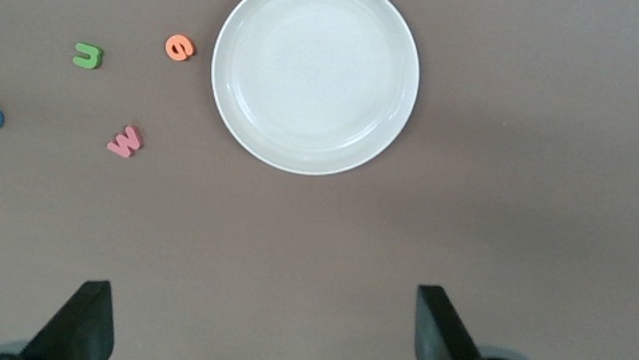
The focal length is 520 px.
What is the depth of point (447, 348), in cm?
11.6
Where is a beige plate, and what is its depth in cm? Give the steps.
Location: (314, 71)
Edge pixels: (211, 73), (419, 73)
Apparent span = 419 - 211 = 208 px
True span ≈ 20.0 cm
Depth = focal length × true span / apparent span = 520 × 20.0 / 208 = 50.0 cm
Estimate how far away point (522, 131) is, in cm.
52.7
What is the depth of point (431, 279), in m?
0.574
